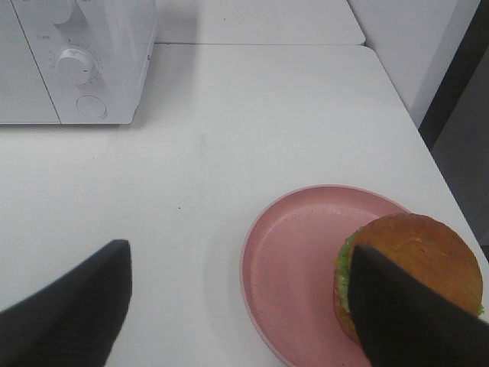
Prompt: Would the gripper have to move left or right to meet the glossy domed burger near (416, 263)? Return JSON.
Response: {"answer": "right"}

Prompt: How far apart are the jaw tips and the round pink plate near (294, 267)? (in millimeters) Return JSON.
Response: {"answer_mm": 278}

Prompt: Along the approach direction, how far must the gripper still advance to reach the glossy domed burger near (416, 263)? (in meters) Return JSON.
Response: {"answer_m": 0.136}

